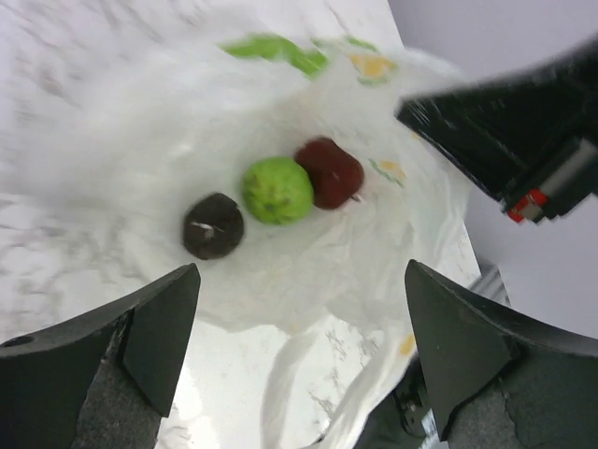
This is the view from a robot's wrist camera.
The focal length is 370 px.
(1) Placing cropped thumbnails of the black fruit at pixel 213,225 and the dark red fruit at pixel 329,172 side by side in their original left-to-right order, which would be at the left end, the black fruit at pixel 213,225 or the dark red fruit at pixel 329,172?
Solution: the black fruit
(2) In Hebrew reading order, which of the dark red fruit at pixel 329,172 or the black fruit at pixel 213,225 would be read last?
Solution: the black fruit
